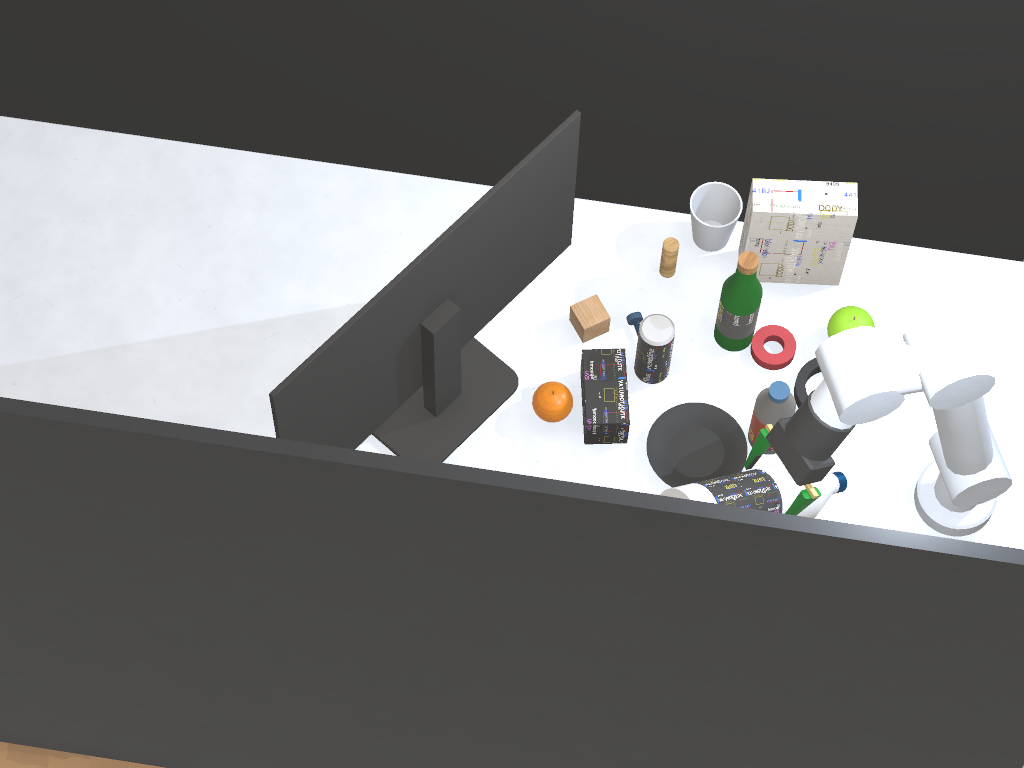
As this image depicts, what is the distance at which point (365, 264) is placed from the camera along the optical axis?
3807 mm

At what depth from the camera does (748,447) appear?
3679mm

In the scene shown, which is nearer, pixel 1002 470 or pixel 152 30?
pixel 1002 470

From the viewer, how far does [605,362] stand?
3.66 m

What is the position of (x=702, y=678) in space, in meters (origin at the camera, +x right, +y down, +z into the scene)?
(0.268, 0.415, 3.488)

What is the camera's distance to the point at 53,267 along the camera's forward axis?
379.6 centimetres

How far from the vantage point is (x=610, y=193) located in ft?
14.36

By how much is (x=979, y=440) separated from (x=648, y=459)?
52.0 centimetres

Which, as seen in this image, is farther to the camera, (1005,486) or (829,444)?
(1005,486)

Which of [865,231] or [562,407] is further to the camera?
[865,231]

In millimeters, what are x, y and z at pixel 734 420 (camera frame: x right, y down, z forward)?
(331, 54, 3679)

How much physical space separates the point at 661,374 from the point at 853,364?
1.803ft

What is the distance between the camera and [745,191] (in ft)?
14.11

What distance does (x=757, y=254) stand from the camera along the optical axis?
372.5cm

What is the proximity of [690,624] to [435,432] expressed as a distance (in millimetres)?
563

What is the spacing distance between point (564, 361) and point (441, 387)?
22.5 cm

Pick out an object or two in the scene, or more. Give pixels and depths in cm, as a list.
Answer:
- monitor [433,321]: 344.9 cm

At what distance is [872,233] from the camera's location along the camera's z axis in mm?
4358
